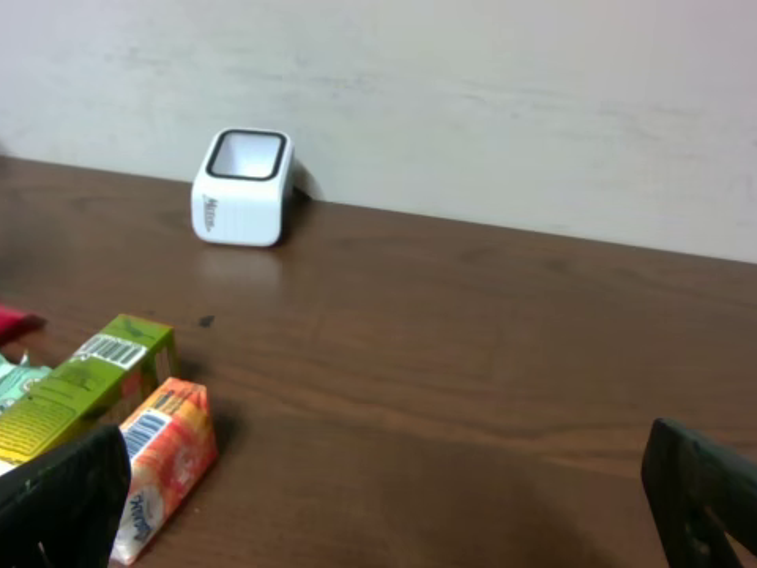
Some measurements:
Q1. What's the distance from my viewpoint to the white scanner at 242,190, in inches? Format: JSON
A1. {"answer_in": 19.1}

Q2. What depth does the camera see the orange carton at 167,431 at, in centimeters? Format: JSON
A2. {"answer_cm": 23.9}

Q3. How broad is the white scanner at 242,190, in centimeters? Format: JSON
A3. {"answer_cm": 9.1}

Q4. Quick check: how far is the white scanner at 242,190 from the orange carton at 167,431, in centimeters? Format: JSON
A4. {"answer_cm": 29.3}

